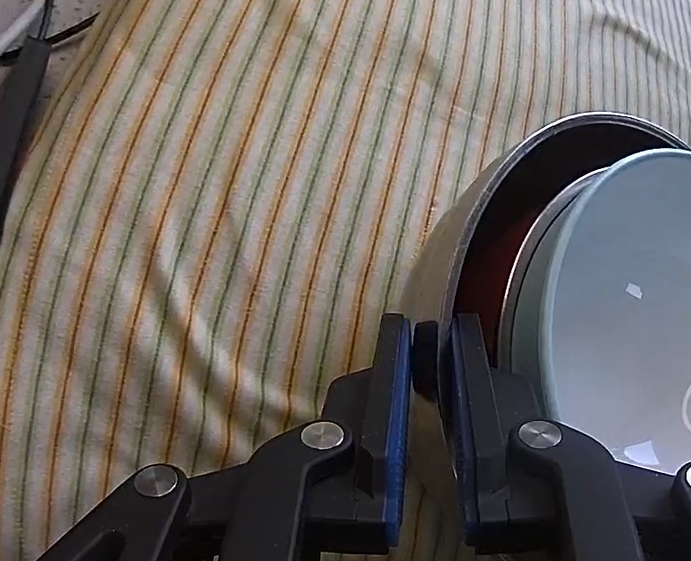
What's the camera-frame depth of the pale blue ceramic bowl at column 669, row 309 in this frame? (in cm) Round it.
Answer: Approximately 13 centimeters
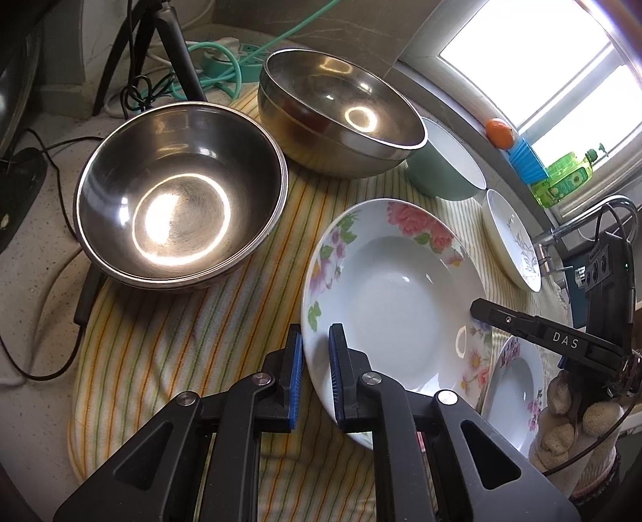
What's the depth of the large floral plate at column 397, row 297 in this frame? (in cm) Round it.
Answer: Approximately 18 centimeters
